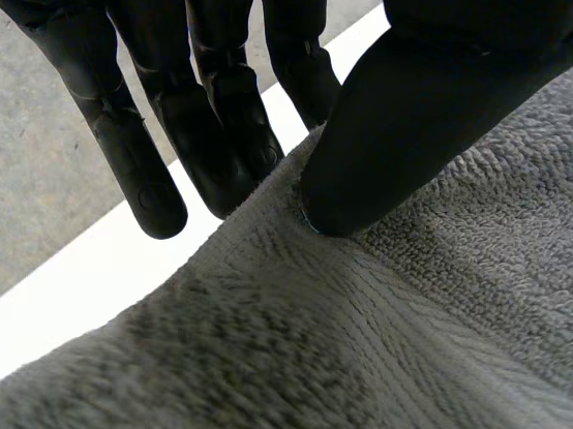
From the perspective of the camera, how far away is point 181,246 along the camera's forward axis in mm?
437

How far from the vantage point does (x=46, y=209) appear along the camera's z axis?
0.556 meters

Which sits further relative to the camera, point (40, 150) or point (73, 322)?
point (40, 150)

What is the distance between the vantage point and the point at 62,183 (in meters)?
0.562

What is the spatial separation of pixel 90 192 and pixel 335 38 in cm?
49.9

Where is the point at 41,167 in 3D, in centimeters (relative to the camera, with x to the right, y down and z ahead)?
(-33.3, -6.3, 54.4)

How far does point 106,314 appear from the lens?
0.396 meters

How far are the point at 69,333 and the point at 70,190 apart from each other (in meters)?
0.247

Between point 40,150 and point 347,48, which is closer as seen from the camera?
point 40,150

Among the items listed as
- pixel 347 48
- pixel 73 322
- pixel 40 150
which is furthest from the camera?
pixel 347 48

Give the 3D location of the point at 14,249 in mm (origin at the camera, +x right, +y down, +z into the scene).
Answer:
(-373, 48, 545)

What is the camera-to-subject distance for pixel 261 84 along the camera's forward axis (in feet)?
2.277

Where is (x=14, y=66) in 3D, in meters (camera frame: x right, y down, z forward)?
(-0.345, -0.188, 0.508)

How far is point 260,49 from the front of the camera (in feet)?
2.230

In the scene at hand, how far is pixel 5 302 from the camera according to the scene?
0.524 m

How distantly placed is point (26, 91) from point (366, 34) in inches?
20.41

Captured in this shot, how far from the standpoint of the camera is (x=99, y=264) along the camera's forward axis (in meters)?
0.485

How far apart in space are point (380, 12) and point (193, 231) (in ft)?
1.814

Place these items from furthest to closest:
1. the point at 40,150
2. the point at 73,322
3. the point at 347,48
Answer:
the point at 347,48, the point at 40,150, the point at 73,322

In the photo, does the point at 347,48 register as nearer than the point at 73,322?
No

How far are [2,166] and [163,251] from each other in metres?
0.270

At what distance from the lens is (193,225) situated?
0.460m

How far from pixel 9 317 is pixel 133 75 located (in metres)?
0.361
